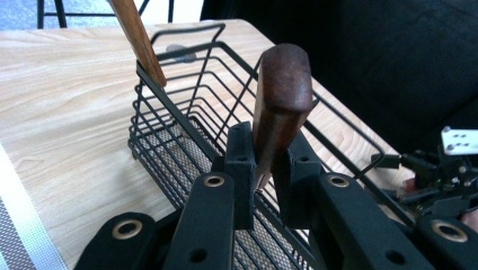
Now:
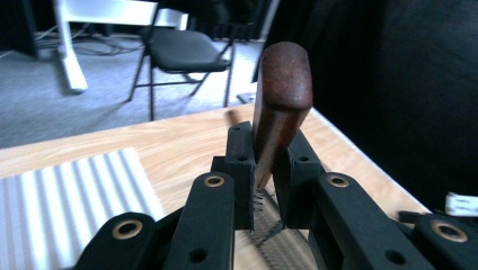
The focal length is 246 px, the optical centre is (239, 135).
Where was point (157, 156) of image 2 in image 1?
[19, 84]
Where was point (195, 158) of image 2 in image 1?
[93, 88]
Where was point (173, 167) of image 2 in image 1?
[50, 100]
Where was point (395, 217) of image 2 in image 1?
[366, 161]
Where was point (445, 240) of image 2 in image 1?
on the gripper
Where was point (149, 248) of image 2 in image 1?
on the gripper
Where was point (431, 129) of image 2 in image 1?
[388, 73]
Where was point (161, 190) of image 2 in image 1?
[21, 138]
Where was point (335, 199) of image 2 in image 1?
on the gripper
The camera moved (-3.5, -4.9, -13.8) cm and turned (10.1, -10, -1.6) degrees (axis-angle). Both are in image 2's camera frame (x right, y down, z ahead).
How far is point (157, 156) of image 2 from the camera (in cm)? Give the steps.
In image 1: (19, 84)
Lens distortion: small
Without the rotation = (19, 84) rotated by (-10.1, 10, 1.6) degrees = (91, 127)
Disparity in x = 91 - 157 = -66 px
Pixels from centre = 91 - 239 = -148 px
Depth = (focal length × move right - pixels from centre × move ahead) / disparity = (246 × (-3.5) - (-148) × (-13.8)) / (-66) = (-861 - 2042.4) / (-66) = -2903.4 / (-66) = 44.0 cm
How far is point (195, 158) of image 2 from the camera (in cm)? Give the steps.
In image 1: (93, 88)
Lens distortion: small
Without the rotation = (93, 88) rotated by (-10.1, 10, 1.6) degrees = (149, 131)
Disparity in x = 149 - 195 = -46 px
Pixels from centre = 149 - 239 = -90 px
Depth = (focal length × move right - pixels from centre × move ahead) / disparity = (246 × (-3.5) - (-90) × (-13.8)) / (-46) = (-861 - 1242) / (-46) = -2103 / (-46) = 45.7 cm
